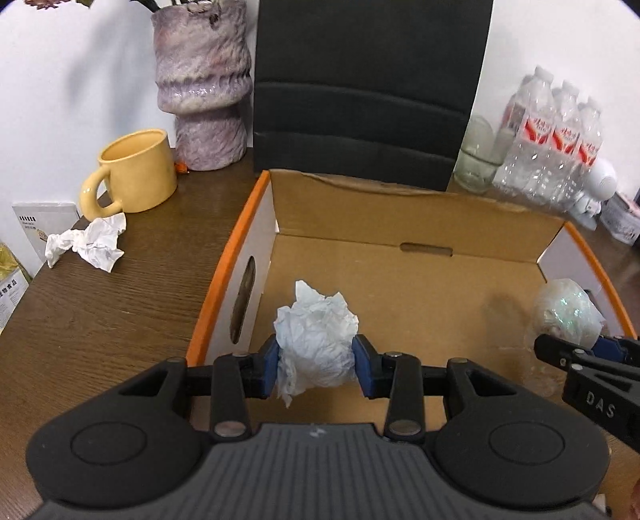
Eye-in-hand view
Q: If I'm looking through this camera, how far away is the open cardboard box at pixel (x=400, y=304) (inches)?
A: 9.8 in
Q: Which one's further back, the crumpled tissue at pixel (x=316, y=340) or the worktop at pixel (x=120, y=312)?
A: the worktop
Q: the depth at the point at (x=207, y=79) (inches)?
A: 11.3 in
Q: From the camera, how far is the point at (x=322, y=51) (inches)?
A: 10.4 in
